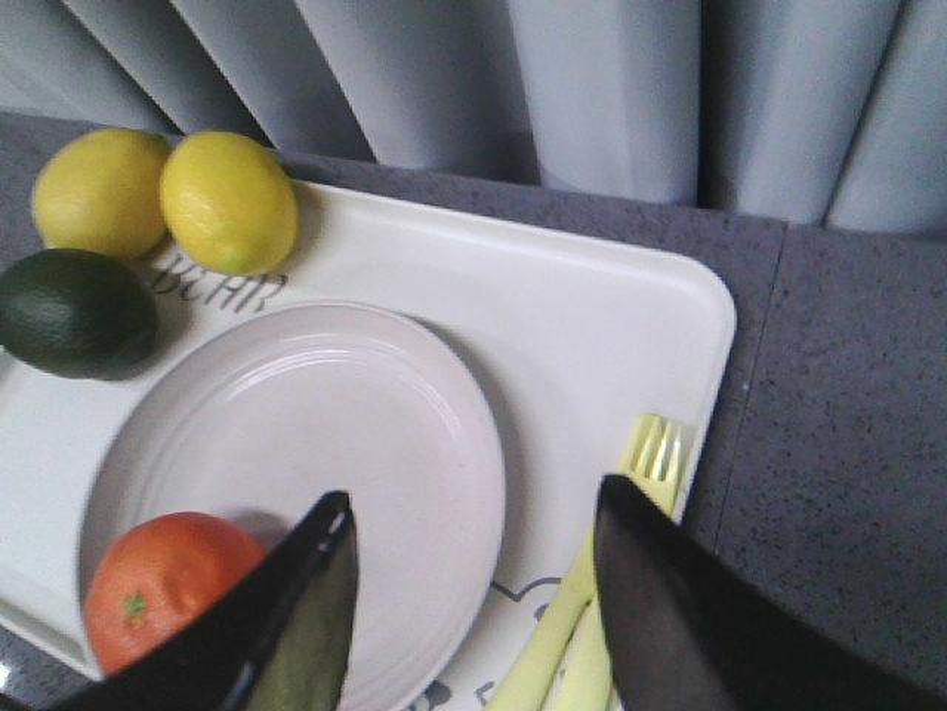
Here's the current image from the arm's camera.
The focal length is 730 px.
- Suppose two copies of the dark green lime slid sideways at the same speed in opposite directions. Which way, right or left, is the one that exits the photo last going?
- Right
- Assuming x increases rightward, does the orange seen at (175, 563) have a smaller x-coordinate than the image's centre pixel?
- Yes
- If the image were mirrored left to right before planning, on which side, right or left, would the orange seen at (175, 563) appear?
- Right
